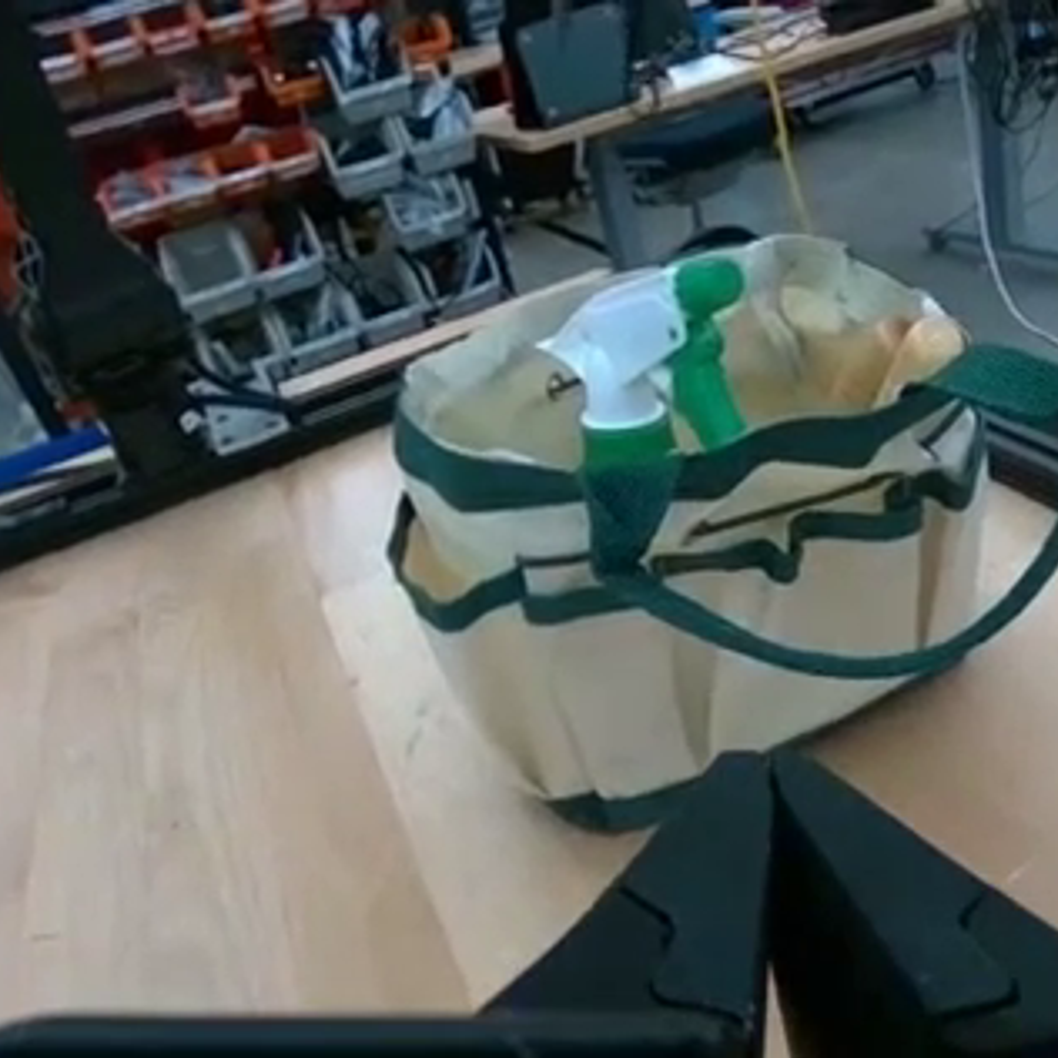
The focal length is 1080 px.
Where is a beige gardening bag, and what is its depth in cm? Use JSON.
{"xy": [681, 607], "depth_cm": 27.3}
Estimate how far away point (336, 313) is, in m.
2.265
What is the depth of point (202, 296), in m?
2.134
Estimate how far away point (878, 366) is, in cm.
32.0
